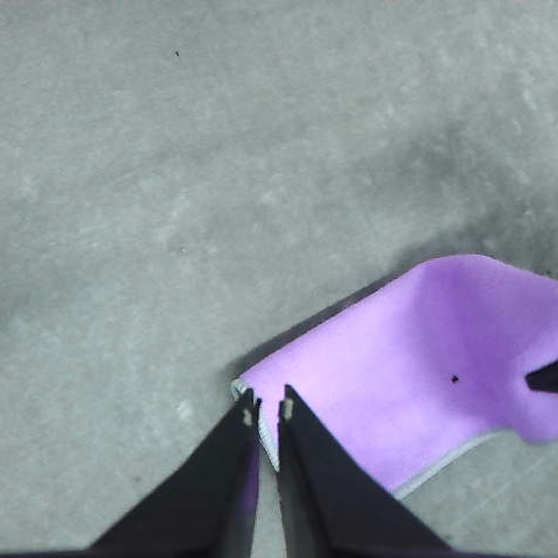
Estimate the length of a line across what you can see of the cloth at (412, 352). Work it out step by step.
Actual span ~ 11.6 cm
Opposite edges: (388, 285), (451, 460)
Span in pixels = sqrt((451 - 388)**2 + (460 - 285)**2) = 186 px
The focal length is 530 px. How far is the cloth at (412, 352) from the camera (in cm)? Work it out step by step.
Depth = focal length * actual span / span in pixels = 530 * 11.6 / 186 = 33.1 cm
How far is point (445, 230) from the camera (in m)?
0.388
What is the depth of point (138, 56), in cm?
34.3
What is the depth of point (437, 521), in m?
0.343
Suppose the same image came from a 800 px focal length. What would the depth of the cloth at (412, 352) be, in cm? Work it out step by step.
Depth = focal length * actual span / span in pixels = 800 * 11.6 / 186 = 49.9 cm
